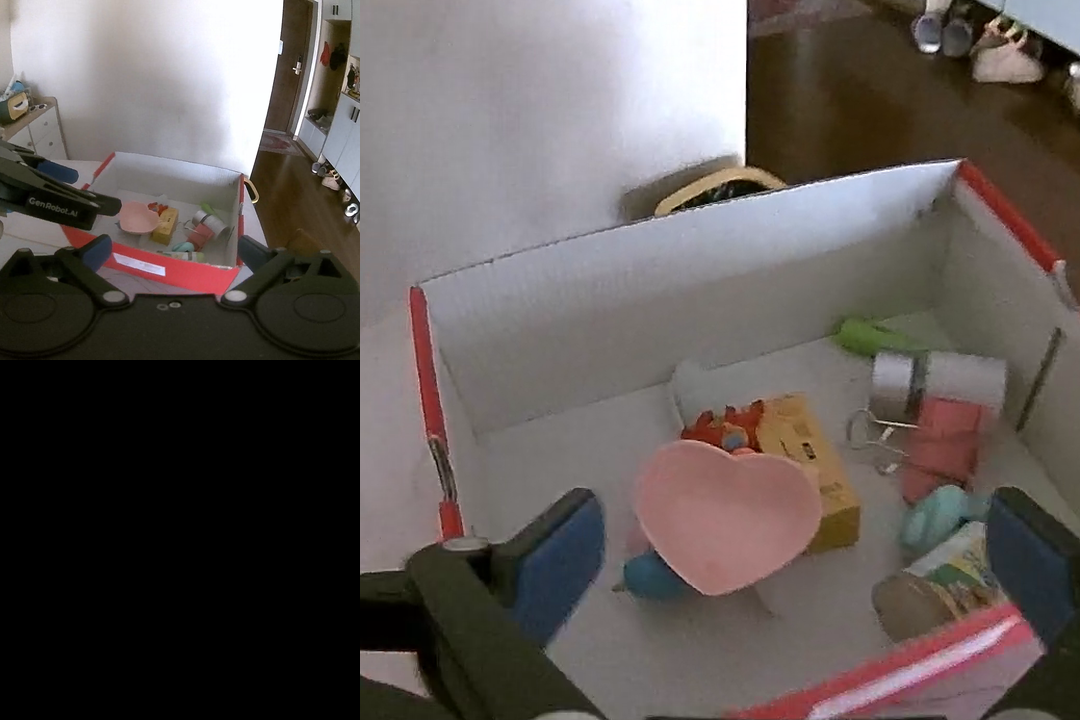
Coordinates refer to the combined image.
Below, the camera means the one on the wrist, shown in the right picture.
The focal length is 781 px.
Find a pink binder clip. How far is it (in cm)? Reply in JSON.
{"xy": [940, 445], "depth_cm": 35.8}
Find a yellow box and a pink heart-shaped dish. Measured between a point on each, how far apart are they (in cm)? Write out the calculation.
Yellow box: at (815, 466), depth ~ 34.8 cm
Pink heart-shaped dish: at (727, 513), depth ~ 30.9 cm
Gap in the image plane ~ 3.9 cm
Depth gap = 34.8 - 30.9 = 3.9 cm
Total distance = sqrt(gap in the image plane**2 + depth gap**2) = sqrt(3.9**2 + 3.9**2) = 5.5 cm
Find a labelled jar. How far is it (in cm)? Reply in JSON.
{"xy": [936, 586], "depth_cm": 29.5}
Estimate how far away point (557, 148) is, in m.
1.170
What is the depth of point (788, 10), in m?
2.557
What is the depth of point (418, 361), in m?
0.283
